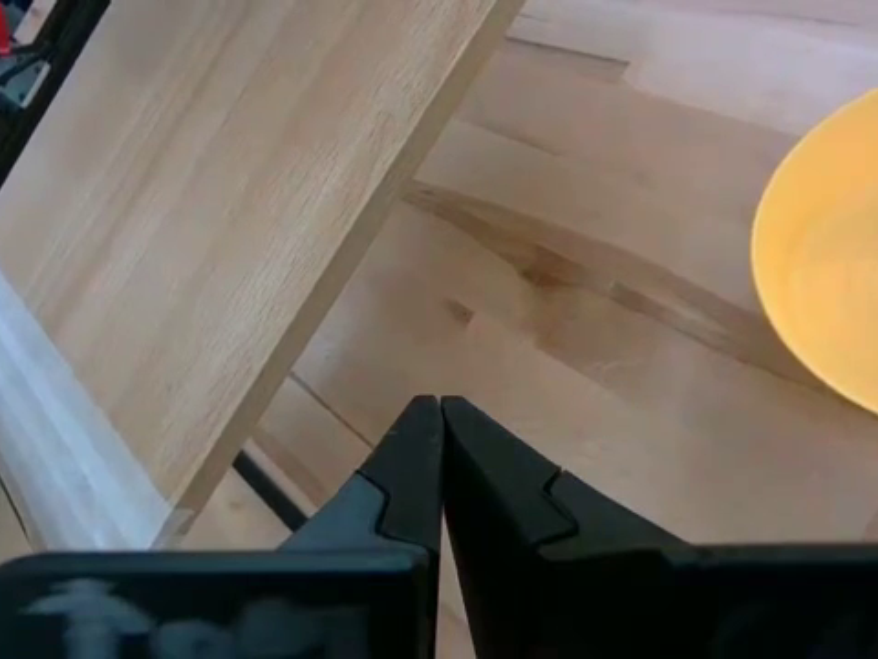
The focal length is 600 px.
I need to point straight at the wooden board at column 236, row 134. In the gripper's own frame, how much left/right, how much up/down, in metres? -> left: 0.06 m / up: 0.05 m
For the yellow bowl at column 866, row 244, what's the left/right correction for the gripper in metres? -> right: 0.16 m
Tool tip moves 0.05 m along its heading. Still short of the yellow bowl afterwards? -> yes
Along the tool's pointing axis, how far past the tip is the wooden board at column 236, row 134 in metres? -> about 0.11 m
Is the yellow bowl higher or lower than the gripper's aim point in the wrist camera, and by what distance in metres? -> up: 0.01 m
